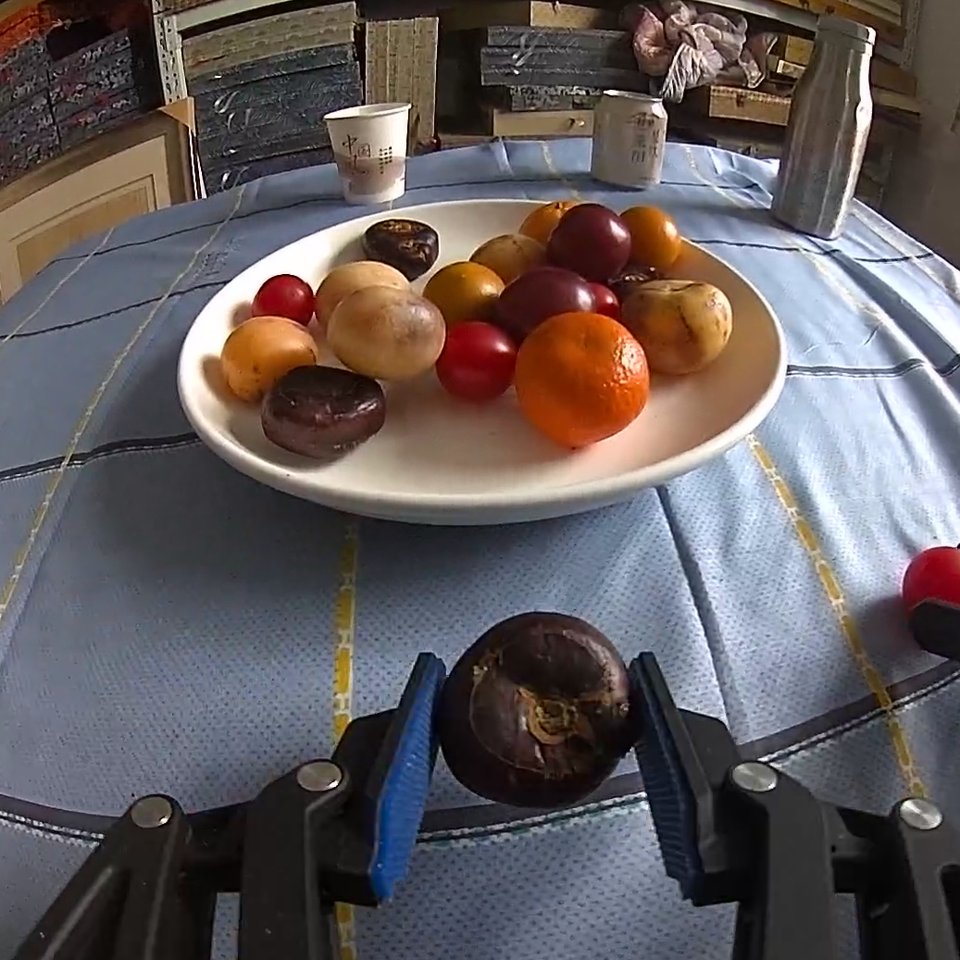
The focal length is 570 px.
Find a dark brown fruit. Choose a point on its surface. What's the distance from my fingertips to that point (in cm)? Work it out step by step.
Where the fingertips would meet: at (533, 678), depth ≈ 13.1 cm
Dark brown fruit: at (534, 723), depth ≈ 10.3 cm
Ahead = object depth - fingertip depth = 10.3 - 13.1 = -2.8 cm
Right of the fingertips ≈ 0.0 cm
Down from the fingertips ≈ 0.2 cm
Straight-line distance = √(ahead² + right² + down²) = √((-2.8)² + 0.0² + 0.2²) = 2.8 cm
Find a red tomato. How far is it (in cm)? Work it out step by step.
Pixel: (478, 360)
Edges: (464, 399), (491, 325)
Size in pixels = √((491 - 464)² + (399 - 325)²) = 79 px
Real size ≈ 2.9 cm
Distance = focal length · real size / size in pixels = 570 · 2.9 / 79 = 20.9 cm
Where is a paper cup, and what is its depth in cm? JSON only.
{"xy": [369, 138], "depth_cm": 35.6}
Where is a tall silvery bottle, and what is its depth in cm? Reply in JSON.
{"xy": [817, 164], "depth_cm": 36.3}
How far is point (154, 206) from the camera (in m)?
0.869
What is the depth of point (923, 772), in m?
0.128
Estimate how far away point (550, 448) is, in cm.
19.7
